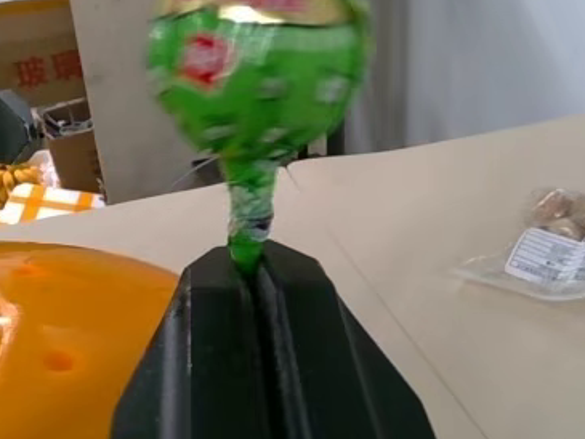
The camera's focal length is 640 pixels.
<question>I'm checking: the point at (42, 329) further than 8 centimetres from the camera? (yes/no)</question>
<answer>yes</answer>
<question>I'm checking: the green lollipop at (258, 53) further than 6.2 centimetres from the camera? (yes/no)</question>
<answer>yes</answer>
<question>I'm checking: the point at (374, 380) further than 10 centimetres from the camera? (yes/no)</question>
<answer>no</answer>
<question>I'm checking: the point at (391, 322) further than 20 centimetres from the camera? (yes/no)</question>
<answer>yes</answer>
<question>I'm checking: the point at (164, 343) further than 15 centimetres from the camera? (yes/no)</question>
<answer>no</answer>
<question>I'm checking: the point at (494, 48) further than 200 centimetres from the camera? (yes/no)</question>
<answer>no</answer>
